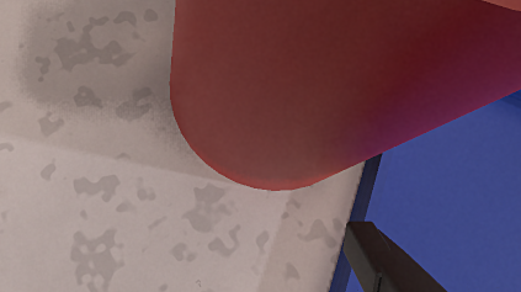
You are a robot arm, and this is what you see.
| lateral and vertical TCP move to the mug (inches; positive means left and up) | (-1.1, +2.0) |
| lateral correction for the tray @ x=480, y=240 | right |
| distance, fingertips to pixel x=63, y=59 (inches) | 3.4 |
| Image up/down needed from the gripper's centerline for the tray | down |
